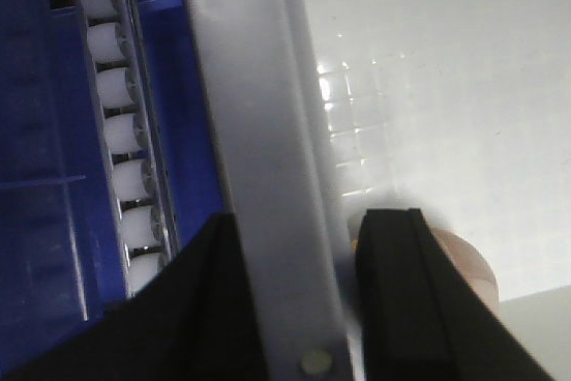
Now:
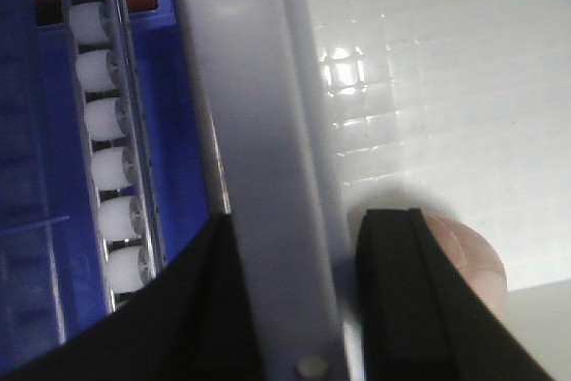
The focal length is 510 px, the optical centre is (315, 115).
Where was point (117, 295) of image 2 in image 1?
[131, 253]
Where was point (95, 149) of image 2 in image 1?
[106, 118]
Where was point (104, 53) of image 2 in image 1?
[113, 26]
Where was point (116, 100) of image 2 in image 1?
[125, 70]
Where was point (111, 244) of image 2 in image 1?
[124, 207]
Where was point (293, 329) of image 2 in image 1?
moved
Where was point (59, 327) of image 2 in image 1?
[77, 283]
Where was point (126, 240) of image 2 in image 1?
[138, 203]
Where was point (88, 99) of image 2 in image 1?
[99, 70]
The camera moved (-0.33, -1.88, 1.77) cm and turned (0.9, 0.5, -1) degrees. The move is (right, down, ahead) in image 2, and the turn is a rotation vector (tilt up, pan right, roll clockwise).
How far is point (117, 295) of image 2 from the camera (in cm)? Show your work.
In image 1: (131, 253)
Lens distortion: small
Without the rotation = (131, 253) rotated by (-0.9, -0.5, 1) degrees = (123, 259)
Shift in y = 259 - 295 = -36 px
Pixels from centre = 259 - 115 = 144 px
Depth = (focal length * move down - pixels from centre * move ahead) / shift = (510 * (-1.88) - 144 * 1.77) / (-36) = (-958.8 - 254.88) / (-36) = -1213.68 / (-36) = 33.7 cm
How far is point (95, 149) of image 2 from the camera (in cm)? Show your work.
In image 1: (106, 118)
Lens distortion: small
Without the rotation = (106, 118) rotated by (-0.9, -0.5, 1) degrees = (101, 122)
Shift in y = 122 - 149 = -27 px
Pixels from centre = 122 - 115 = 7 px
Depth = (focal length * move down - pixels from centre * move ahead) / shift = (510 * (-1.88) - 7 * 1.77) / (-27) = (-958.8 - 12.39) / (-27) = -971.19 / (-27) = 36.0 cm
